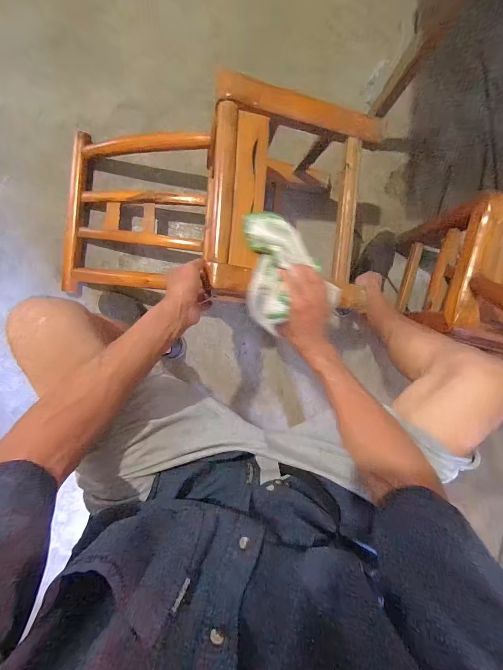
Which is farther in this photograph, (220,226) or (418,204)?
(418,204)

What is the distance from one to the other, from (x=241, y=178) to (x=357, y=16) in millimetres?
694

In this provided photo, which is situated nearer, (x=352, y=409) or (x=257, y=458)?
(x=352, y=409)

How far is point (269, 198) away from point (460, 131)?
1.935ft

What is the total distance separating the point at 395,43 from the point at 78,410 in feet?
3.866

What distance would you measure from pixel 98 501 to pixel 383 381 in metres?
0.748

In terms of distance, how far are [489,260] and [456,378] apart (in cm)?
26.9

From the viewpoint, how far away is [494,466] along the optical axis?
95.1 cm

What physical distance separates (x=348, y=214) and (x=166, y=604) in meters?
0.621

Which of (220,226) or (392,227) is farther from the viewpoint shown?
(392,227)

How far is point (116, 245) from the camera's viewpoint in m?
0.804

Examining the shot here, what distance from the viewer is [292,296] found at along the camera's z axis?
48.9 cm

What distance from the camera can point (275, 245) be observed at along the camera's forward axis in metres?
0.527

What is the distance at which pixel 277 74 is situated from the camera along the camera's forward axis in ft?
2.760

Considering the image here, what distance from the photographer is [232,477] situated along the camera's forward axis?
0.432 meters

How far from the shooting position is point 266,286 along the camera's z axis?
505 mm

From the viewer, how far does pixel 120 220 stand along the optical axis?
770 mm

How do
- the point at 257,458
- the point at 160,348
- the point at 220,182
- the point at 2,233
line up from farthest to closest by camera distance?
the point at 2,233 > the point at 220,182 > the point at 257,458 > the point at 160,348

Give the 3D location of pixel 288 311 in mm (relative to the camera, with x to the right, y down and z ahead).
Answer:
(62, -39, 490)

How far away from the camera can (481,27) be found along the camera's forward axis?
789 mm

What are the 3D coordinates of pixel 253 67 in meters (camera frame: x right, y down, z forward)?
(0.004, -0.762, 0.834)

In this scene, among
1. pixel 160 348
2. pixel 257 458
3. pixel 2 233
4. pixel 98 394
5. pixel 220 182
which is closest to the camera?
pixel 98 394

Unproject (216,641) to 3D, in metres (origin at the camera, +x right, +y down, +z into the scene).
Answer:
(-0.028, 0.245, 0.234)
